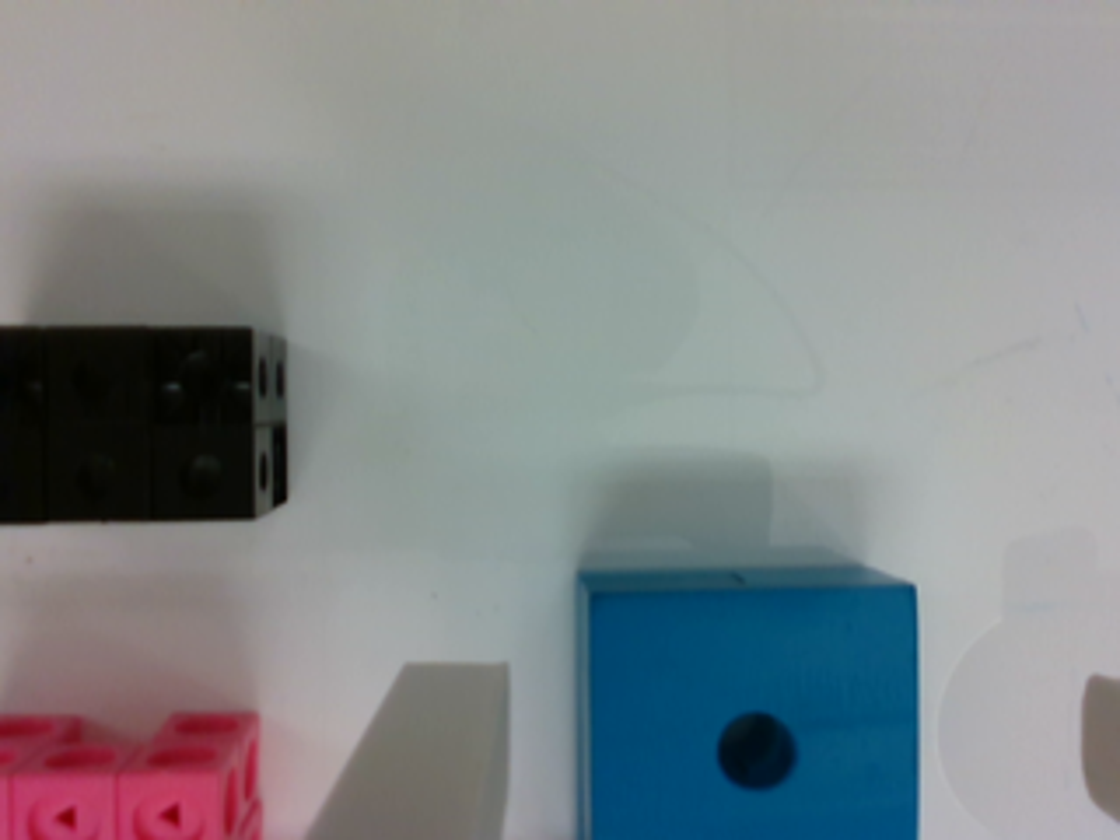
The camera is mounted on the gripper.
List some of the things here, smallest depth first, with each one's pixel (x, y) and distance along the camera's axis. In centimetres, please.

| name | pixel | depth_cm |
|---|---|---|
| black plastic block | [22, 449] | 20.6 |
| black plastic block | [22, 351] | 20.6 |
| pink plastic block | [64, 792] | 20.6 |
| black plastic block | [96, 474] | 20.7 |
| black plastic block | [96, 376] | 20.7 |
| pink plastic block | [169, 789] | 20.8 |
| black plastic block | [197, 470] | 21.0 |
| black plastic block | [201, 376] | 21.0 |
| blue cube | [771, 698] | 22.7 |
| pink plastic block | [15, 729] | 23.2 |
| black plastic block | [278, 348] | 23.4 |
| pink plastic block | [243, 729] | 23.4 |

